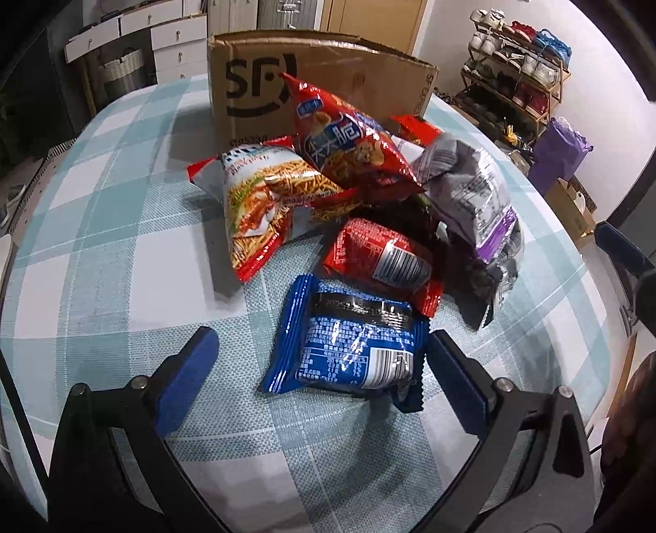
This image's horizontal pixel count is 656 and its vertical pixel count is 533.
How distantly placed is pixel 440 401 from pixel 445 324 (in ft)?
0.19

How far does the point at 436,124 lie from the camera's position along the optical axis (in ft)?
1.32

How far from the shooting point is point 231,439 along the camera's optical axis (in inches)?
4.35

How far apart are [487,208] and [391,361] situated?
0.10 m

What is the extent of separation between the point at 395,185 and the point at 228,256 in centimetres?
12.4

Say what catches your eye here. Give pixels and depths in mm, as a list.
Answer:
- blue snack packet (353,345): 115 mm
- open cardboard box (263,82): 172 mm

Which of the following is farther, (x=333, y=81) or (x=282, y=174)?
(x=333, y=81)

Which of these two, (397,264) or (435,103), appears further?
(435,103)

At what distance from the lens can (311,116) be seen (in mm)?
135

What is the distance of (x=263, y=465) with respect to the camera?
0.10 m

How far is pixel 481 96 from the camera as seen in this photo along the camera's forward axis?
1528mm

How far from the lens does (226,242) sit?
18.4 cm

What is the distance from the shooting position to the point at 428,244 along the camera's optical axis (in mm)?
159

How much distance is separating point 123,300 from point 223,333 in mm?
87

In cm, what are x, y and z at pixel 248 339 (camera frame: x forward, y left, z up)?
(14.7, 4.6, -4.9)

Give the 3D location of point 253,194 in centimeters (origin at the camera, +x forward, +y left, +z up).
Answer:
(13.0, 3.8, 3.5)

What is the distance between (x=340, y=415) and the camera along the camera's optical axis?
0.13 m

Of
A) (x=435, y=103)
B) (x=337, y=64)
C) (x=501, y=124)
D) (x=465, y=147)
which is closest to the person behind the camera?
(x=465, y=147)
